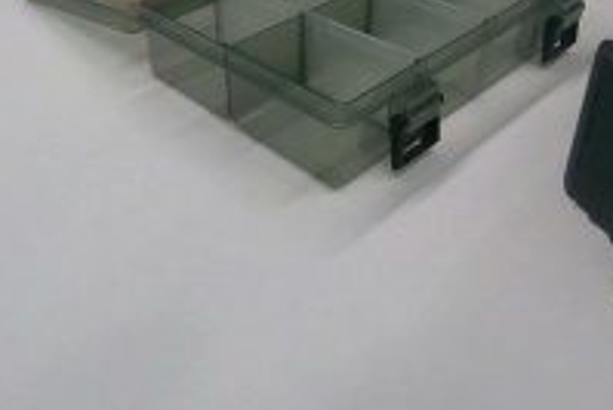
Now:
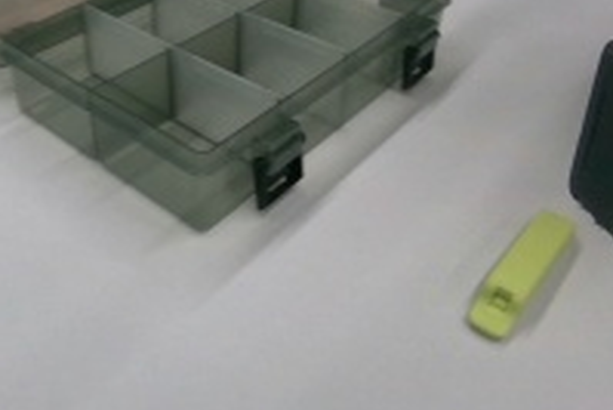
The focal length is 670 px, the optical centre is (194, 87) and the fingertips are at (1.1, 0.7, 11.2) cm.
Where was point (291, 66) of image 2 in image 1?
[425, 34]
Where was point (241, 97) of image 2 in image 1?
[377, 57]
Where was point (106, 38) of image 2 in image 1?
[238, 5]
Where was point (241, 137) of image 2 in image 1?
[378, 94]
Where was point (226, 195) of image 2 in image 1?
[360, 154]
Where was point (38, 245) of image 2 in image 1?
[174, 195]
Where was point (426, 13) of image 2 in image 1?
out of view
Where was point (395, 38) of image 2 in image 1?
[537, 6]
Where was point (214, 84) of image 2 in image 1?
[348, 46]
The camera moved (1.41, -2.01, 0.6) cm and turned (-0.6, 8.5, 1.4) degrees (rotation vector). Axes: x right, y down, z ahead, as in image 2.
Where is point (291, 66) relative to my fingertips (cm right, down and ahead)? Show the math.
Match in image 1: (425, 34)
Lens distortion: small
Corrected for the turn = (425, 34) rotated by (0.6, -8.5, -1.4) degrees = (317, 25)
Disparity in y = 25 - 66 = -41 px
Pixels from centre = 25 - 87 = -62 px
Depth = (focal length · move down - pixels from centre · move ahead) / disparity = (670 · (-2.01) - (-62) · 0.6) / (-41) = (-1346.7 - (-37.2)) / (-41) = -1309.5 / (-41) = 31.9 cm
Right of the camera = (x - centre x) · depth / focal length = (291 - 194) · 31.9 / 670 = 4.6 cm
Down from the camera = (y - centre y) · depth / focal length = (66 - 87) · 31.9 / 670 = -1.0 cm
Offset = (right, down, depth) - fingertips = (4.6, -1.0, 31.9) - (1.1, 0.7, 11.2) = (3.5, -1.7, 20.7) cm
Between the fingers? no
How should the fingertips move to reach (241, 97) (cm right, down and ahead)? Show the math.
Match in image 1: (377, 57)
Lens distortion: small
Corrected for the turn = (377, 57) rotated by (0.6, -8.5, -1.4) degrees = (273, 48)
Disparity in y = 48 - 97 = -49 px
Pixels from centre = 48 - 87 = -39 px
Depth = (focal length · move down - pixels from centre · move ahead) / disparity = (670 · (-2.01) - (-39) · 0.6) / (-49) = (-1346.7 - (-23.4)) / (-49) = -1323.3 / (-49) = 27.0 cm
Right of the camera = (x - centre x) · depth / focal length = (241 - 194) · 27.0 / 670 = 1.9 cm
Down from the camera = (y - centre y) · depth / focal length = (97 - 87) · 27.0 / 670 = 0.4 cm
Offset = (right, down, depth) - fingertips = (1.9, 0.4, 27.0) - (1.1, 0.7, 11.2) = (0.8, -0.3, 15.8) cm
Between the fingers? no
